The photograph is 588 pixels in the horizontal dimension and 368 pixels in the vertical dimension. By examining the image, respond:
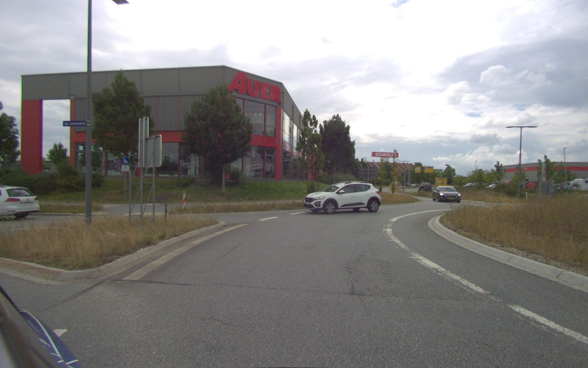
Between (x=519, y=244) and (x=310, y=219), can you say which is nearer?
(x=519, y=244)

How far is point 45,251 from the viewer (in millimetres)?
6023

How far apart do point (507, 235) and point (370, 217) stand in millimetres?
7484

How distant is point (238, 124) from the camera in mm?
22027

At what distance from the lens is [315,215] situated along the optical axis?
51.4ft

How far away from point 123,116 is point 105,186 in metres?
7.72

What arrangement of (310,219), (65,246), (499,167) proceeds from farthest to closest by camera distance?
(499,167)
(310,219)
(65,246)

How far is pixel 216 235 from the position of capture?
9.39 metres

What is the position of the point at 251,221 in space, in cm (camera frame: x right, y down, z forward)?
(-159, 158, 1277)

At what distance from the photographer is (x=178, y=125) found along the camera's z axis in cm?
3016

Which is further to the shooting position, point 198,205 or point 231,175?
point 231,175

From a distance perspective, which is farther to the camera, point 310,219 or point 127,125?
point 127,125

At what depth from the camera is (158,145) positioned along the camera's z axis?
351 inches

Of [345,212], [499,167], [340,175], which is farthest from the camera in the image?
[499,167]

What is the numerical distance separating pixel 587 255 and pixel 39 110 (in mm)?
43510

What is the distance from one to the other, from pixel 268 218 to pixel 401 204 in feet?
45.8

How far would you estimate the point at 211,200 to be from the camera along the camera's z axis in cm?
2260

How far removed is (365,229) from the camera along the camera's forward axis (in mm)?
10186

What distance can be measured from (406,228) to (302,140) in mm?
11754

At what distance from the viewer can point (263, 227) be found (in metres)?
10.8

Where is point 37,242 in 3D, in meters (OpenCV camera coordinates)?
(-5.29, 1.20, 6.42)

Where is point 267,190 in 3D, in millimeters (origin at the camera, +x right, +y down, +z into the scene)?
(-1968, 629, 26852)

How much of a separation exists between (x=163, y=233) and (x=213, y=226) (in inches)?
109
